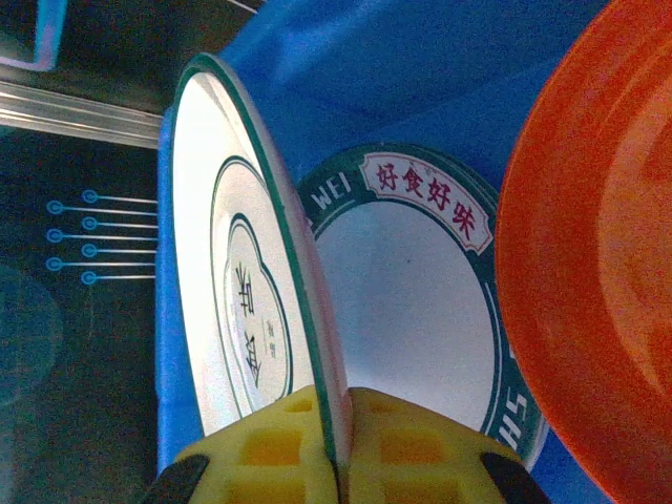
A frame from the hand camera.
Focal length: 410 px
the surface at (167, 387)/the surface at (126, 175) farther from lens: the surface at (126, 175)
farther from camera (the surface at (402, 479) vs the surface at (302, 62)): the surface at (302, 62)
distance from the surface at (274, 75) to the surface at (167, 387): 177 millimetres
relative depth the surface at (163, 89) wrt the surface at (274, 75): 322 millimetres
